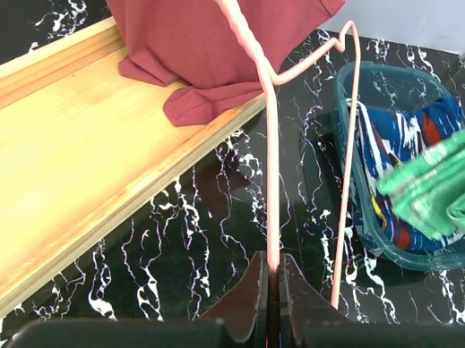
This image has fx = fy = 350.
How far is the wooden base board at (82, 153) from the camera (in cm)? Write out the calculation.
Actual size ≈ 24.0 cm
Opposite edges: (10, 63), (130, 213)
Size in the image = √((130 - 10)² + (213 - 63)²) = 192 px
Distance from the camera = focal length · actual size / size in the image = 350 · 24.0 / 192 = 43.8 cm
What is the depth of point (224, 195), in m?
0.521
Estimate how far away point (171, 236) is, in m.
0.475
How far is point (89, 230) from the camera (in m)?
0.398
